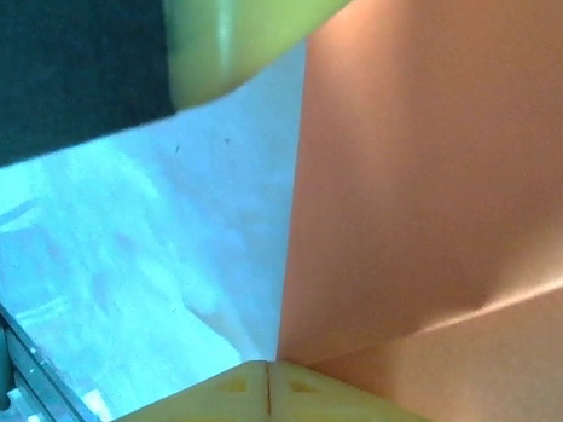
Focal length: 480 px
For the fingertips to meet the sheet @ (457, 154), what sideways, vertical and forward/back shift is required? 2.3 cm to the right; 5.3 cm up; 1.3 cm back
